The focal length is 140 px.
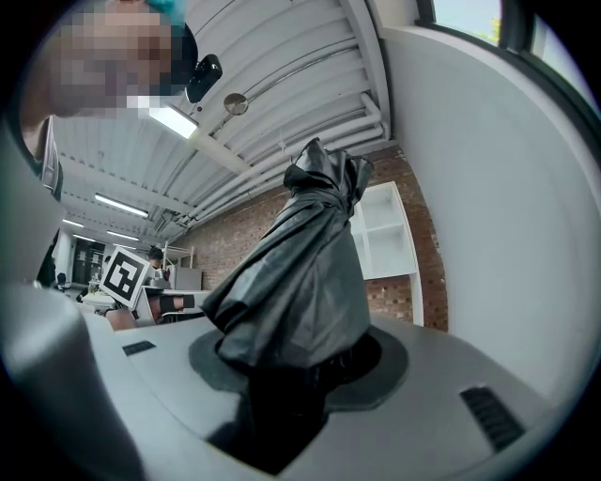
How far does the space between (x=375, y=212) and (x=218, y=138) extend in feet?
6.483

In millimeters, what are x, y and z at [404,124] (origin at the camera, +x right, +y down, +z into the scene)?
(924, -1009, 882)

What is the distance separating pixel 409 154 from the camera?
1.031 metres

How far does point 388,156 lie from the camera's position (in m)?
1.236

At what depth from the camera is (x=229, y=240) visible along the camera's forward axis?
7.153ft

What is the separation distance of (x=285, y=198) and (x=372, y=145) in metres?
1.184

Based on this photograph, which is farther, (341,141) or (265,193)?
(265,193)

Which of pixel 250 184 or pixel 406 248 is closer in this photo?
pixel 406 248

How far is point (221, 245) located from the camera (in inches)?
89.60

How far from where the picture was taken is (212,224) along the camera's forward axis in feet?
8.553

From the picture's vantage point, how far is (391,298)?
98.9 cm

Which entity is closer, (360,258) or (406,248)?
(406,248)

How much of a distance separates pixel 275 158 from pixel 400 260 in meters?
1.526

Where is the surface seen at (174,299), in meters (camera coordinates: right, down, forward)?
(-0.168, 0.082, 0.142)

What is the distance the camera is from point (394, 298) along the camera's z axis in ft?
3.197

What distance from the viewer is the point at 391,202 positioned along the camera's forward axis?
1.035 m

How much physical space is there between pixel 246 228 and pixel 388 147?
6.947 ft

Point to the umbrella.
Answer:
(301, 272)
